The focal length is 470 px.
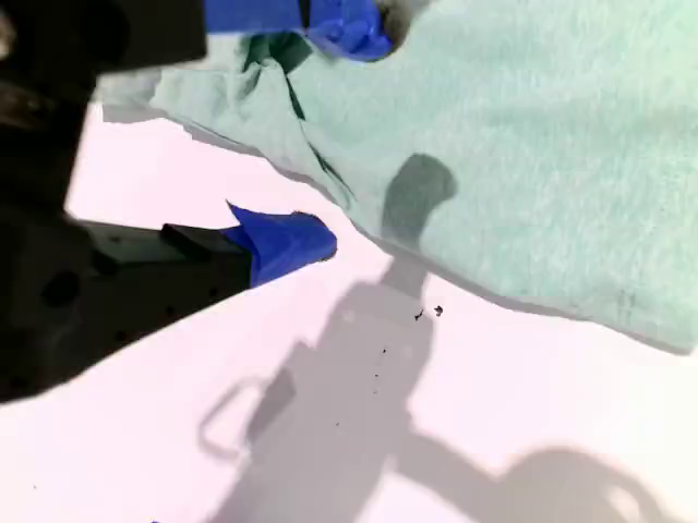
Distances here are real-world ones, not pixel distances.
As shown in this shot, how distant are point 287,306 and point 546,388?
9.1cm

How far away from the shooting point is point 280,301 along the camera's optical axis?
6.74 inches

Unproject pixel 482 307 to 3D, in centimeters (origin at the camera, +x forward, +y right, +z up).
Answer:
(13.6, 3.2, -1.8)

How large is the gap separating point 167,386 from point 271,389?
0.052m

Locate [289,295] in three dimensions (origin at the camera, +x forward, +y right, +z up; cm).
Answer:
(17.0, -3.0, -1.7)

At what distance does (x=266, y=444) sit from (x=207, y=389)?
0.034m

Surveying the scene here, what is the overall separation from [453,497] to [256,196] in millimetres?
130

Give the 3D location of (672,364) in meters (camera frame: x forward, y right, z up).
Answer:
(0.113, 0.070, -0.029)

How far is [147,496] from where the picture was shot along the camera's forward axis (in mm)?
184

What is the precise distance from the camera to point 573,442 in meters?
0.120

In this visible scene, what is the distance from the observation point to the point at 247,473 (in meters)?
0.165

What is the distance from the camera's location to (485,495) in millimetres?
127

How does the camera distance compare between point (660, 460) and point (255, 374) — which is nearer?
point (660, 460)

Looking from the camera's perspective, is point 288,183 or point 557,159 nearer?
point 557,159

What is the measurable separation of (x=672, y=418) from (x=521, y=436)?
0.115ft

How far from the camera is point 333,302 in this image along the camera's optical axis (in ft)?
0.527

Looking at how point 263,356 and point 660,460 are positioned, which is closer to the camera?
point 660,460

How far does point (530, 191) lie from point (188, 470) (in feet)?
0.533

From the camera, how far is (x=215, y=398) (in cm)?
17.7

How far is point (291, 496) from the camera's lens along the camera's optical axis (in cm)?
15.5

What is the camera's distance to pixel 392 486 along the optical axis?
0.459 ft
